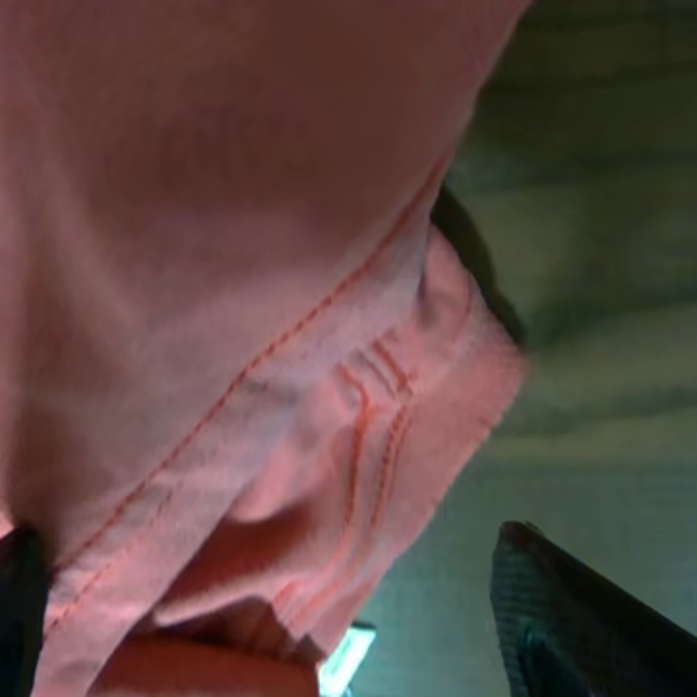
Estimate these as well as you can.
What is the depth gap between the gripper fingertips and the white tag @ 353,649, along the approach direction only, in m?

About 0.044m

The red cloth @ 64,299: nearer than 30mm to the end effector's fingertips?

No

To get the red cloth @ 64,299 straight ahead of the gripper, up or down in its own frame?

Up

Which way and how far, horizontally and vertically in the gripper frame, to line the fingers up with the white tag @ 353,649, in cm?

2.3cm right and 6.9cm down

